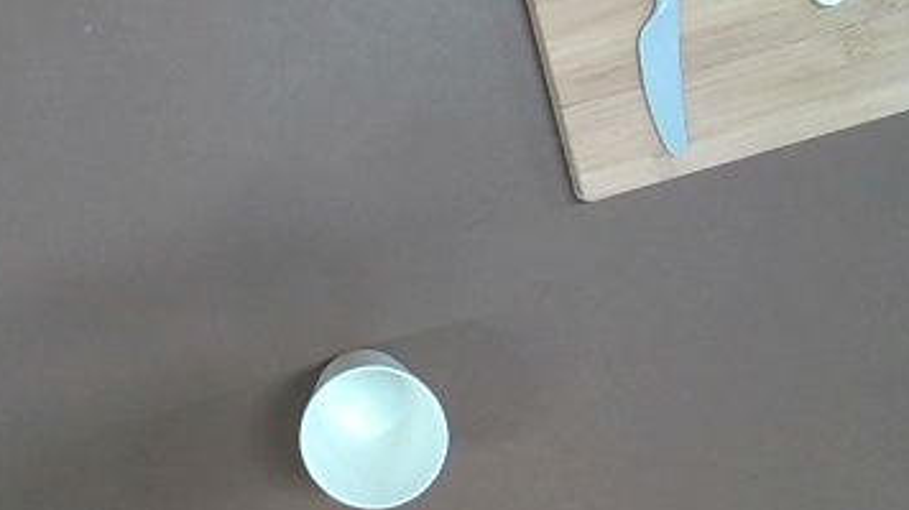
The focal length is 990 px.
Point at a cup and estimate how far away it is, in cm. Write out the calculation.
Position in the image: (374, 434)
Opposite edges: (319, 484), (420, 383)
Span in the image = √((420 − 319)² + (484 − 383)²) = 143 px
Physical span ≈ 8.1 cm
Depth = focal length × physical span / span in the image = 990 × 8.1 / 143 = 56.1 cm
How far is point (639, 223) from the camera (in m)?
0.573
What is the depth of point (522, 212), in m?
0.571
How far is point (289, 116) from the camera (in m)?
0.560
